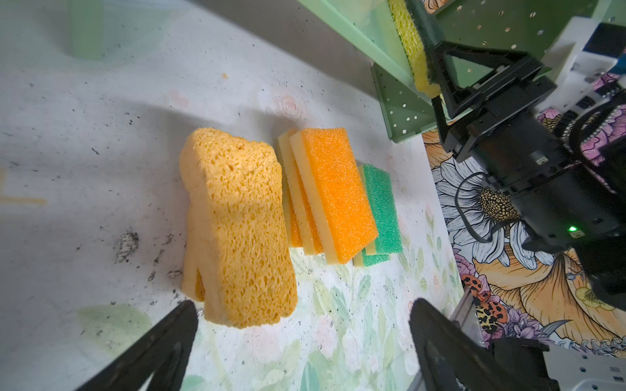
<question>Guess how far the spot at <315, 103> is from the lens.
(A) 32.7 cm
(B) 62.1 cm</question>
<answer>A</answer>
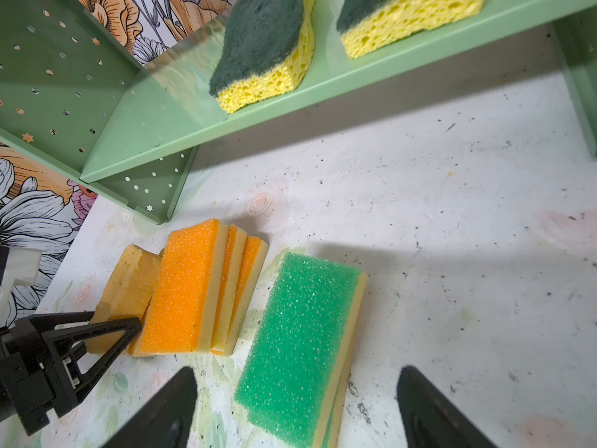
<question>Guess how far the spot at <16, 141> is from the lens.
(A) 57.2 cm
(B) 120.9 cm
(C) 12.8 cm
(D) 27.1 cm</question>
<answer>D</answer>
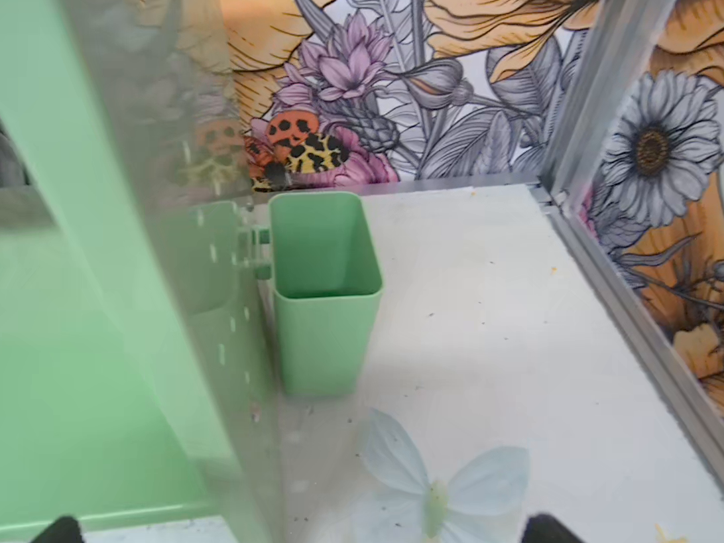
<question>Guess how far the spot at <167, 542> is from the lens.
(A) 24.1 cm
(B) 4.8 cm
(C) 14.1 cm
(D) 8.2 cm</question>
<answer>A</answer>
